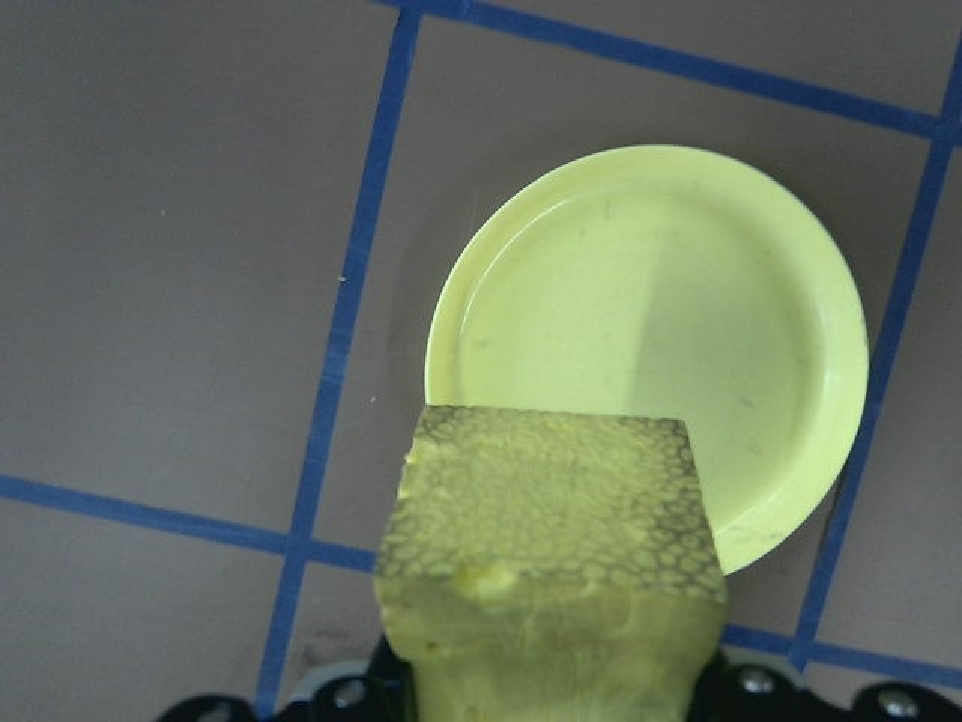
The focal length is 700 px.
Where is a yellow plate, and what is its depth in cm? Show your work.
Location: (653, 279)
Edges: (485, 225), (854, 434)
Apparent size = √((854 - 485)² + (434 - 225)²) = 424 px
Real size ≈ 18.0 cm
Distance = focal length × real size / apparent size = 700 × 18.0 / 424 = 29.7 cm
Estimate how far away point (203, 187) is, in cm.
28.8
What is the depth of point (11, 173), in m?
0.285
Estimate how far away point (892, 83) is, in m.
0.293
